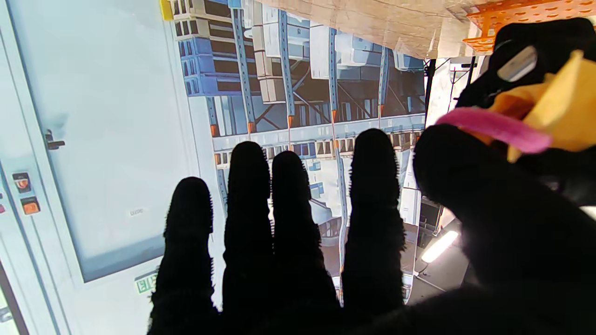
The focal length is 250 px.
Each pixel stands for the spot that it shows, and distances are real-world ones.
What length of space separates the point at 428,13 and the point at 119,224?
60.9 centimetres

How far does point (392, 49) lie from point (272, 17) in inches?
16.61

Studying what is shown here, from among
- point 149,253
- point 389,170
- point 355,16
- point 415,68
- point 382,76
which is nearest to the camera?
point 389,170

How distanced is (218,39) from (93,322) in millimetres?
454

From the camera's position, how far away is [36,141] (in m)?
0.290

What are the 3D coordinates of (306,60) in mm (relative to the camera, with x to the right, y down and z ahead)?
(19, -229, 547)

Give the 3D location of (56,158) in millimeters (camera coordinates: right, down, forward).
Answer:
(-292, -10, 304)

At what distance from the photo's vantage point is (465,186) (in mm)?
66

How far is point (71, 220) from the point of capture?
319mm

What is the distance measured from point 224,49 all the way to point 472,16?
17.24 inches

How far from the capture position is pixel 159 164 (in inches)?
14.87

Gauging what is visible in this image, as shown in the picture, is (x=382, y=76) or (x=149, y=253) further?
(x=382, y=76)

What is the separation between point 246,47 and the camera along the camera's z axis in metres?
0.450

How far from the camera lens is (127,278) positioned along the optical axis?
1.202 ft

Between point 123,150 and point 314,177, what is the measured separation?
37.8 centimetres

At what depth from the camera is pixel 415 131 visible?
93.0 cm

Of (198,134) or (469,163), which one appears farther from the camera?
(198,134)

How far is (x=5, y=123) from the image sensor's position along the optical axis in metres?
0.272

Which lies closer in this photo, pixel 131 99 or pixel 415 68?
pixel 131 99

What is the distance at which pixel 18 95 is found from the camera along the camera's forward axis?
0.276m

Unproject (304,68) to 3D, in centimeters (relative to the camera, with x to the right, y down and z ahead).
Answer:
(1.5, -21.1, 54.6)

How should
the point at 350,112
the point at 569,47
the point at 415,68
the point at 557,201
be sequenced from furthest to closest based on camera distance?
1. the point at 415,68
2. the point at 350,112
3. the point at 569,47
4. the point at 557,201

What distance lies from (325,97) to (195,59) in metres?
0.302
